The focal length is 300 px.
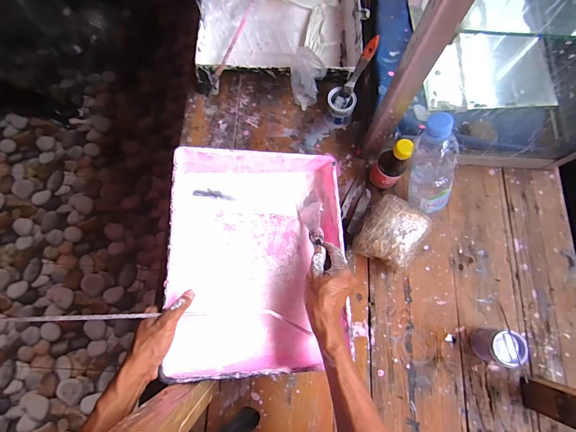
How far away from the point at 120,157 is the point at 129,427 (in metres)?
1.42

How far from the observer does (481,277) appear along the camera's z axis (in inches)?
22.41

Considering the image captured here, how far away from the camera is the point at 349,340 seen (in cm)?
46.6

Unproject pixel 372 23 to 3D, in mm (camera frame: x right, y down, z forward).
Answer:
(181, -415, 655)

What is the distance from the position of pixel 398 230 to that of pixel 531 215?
0.31 m

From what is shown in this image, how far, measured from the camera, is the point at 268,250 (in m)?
0.53

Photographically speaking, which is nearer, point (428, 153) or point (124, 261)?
point (428, 153)

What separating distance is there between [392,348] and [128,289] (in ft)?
3.68

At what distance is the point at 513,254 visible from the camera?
582 mm

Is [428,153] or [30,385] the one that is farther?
[30,385]

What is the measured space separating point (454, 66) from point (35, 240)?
1758 mm

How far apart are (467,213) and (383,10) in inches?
18.30

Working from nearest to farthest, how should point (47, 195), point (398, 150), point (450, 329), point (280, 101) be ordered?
point (398, 150) → point (450, 329) → point (280, 101) → point (47, 195)

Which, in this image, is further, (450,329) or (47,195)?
(47,195)

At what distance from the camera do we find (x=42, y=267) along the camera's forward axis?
4.274 ft

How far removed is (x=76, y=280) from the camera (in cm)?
128.5

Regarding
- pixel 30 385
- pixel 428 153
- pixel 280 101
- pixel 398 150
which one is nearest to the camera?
pixel 428 153

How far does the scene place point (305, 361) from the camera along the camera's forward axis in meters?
0.46

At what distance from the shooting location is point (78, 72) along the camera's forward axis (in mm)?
1529

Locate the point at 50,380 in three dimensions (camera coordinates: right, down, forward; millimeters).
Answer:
(-921, 639, 1185)

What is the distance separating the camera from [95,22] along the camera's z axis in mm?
1238

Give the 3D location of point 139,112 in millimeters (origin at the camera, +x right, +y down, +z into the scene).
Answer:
(-724, -505, 1491)

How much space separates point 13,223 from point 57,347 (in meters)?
0.59
